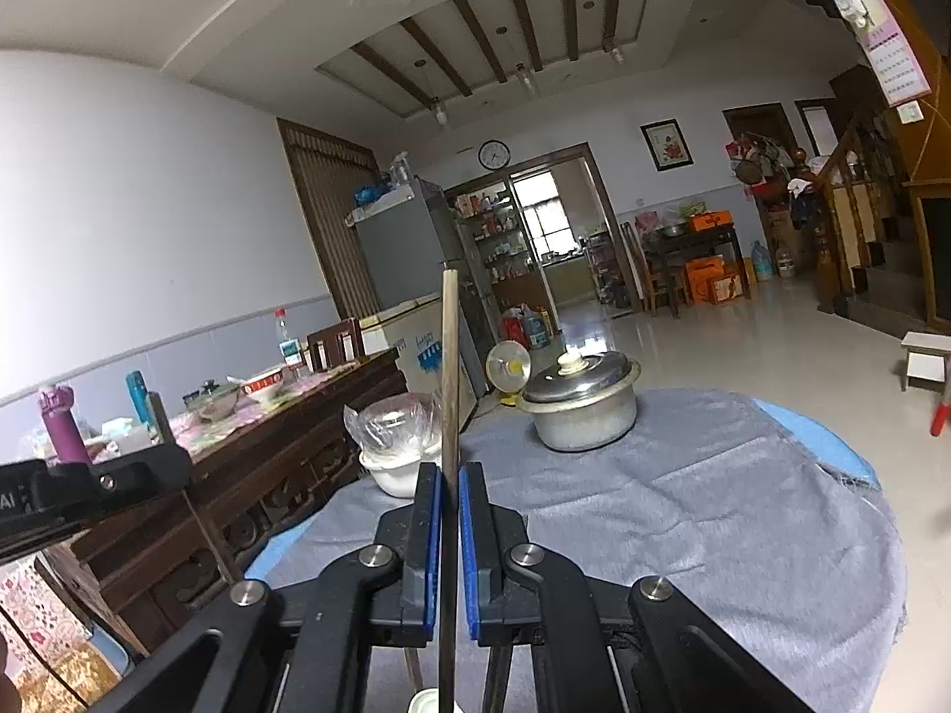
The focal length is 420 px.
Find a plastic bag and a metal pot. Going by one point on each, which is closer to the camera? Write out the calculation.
Plastic bag: at (401, 426), depth ≈ 65.6 cm
Metal pot: at (581, 402), depth ≈ 59.2 cm
Comparison: 59.2 < 65.6
Closer to the camera: metal pot
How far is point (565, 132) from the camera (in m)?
4.044
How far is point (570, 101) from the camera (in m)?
3.892
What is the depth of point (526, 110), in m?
4.073
